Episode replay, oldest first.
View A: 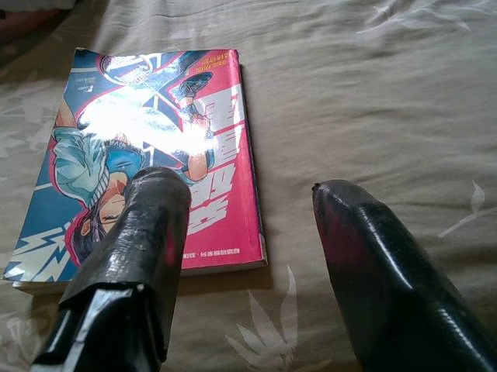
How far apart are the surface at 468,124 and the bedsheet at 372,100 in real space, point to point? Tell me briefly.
3 inches
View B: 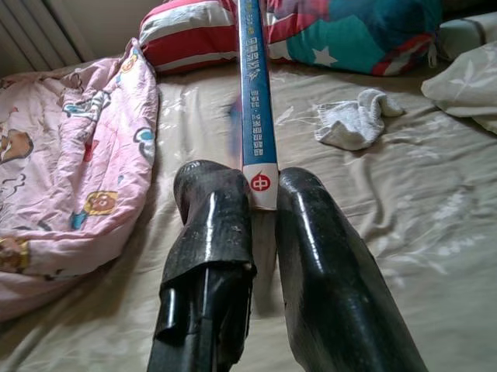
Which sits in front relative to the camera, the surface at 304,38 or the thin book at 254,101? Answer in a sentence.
The closer one is the thin book at 254,101.
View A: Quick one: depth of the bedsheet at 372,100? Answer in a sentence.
It's about 10 inches away.
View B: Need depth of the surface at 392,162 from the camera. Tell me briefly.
22 inches.
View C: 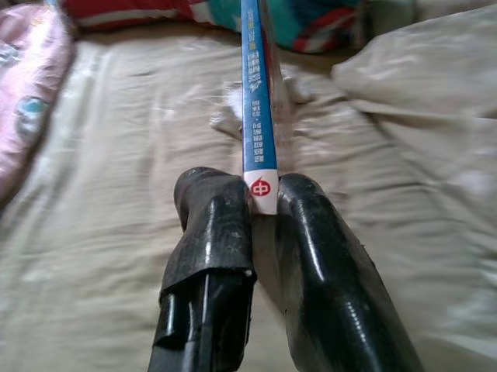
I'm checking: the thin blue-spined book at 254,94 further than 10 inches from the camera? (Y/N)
N
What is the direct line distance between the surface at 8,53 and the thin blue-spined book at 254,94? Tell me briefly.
~40 inches
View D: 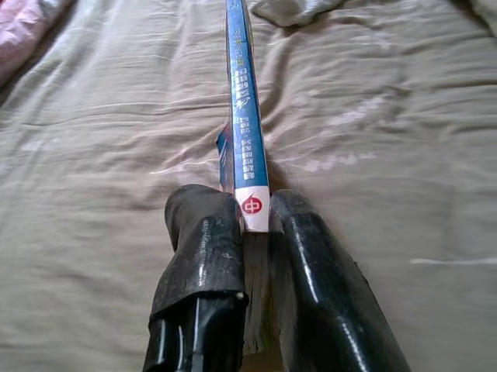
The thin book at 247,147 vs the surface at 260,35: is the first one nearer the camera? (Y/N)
Y
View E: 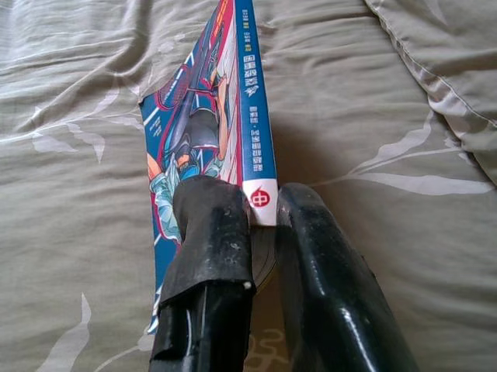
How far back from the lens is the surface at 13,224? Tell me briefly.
Around 9 inches.
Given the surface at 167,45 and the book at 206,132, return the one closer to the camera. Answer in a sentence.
The book at 206,132 is nearer the lens.
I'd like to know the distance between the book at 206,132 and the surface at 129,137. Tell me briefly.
Roughly 4 inches.
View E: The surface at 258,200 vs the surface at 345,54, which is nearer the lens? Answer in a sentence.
The surface at 258,200 sits closer.
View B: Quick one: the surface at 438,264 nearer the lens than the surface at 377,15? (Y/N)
Y
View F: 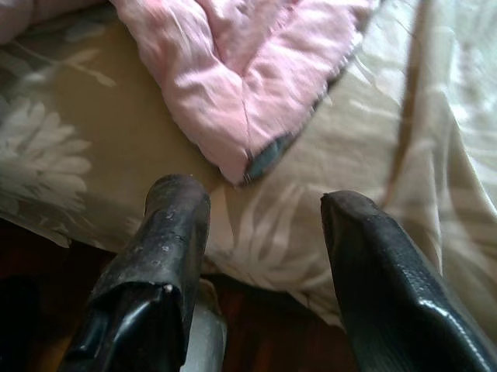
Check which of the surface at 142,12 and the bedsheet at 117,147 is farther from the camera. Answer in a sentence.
The farther one is the bedsheet at 117,147.
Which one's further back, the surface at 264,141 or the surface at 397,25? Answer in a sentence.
The surface at 397,25 is the more distant one.
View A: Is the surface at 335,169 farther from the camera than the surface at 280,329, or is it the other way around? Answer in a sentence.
The surface at 335,169 is deeper.
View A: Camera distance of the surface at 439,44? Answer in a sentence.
That's 11 inches.
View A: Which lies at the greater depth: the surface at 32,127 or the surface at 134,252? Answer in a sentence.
I'd go with the surface at 32,127.
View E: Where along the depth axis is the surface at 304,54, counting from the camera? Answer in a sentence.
The surface at 304,54 sits about 12 inches away.
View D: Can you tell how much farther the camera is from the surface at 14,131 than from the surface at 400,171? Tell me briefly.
By about 5 inches.
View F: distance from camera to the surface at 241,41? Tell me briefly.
Looks like 8 inches.
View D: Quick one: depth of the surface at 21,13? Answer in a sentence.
Its depth is about 20 inches.
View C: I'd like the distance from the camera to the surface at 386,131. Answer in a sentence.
It's 19 inches away.
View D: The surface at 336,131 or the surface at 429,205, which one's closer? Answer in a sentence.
The surface at 429,205 is the nearer one.
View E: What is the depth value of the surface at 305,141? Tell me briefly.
Approximately 10 inches.
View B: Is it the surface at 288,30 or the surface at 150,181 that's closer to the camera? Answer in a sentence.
I'd say the surface at 150,181.
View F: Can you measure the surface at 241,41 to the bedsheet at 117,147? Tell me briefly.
Roughly 4 inches in a straight line.
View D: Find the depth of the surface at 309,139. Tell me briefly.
12 inches or so.
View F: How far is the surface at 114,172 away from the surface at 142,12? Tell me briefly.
Approximately 4 inches.
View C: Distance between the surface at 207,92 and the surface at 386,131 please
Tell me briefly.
~14 inches
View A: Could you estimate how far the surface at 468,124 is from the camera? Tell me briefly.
Looks like 9 inches.
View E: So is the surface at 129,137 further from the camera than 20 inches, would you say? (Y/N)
N
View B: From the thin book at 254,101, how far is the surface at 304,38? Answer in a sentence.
My estimate is 30 inches.
